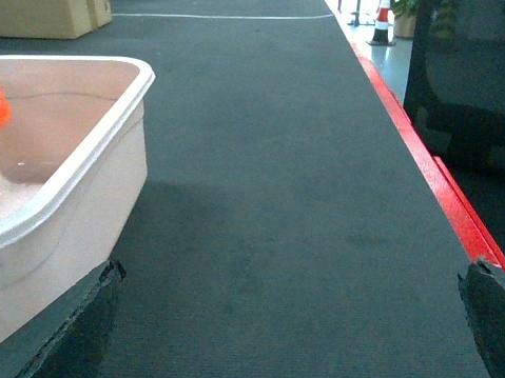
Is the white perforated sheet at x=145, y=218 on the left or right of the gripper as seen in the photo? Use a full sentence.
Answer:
I'd need a view that shows the white perforated sheet, and this one doesn't.
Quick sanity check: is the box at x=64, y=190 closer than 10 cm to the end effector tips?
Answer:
no
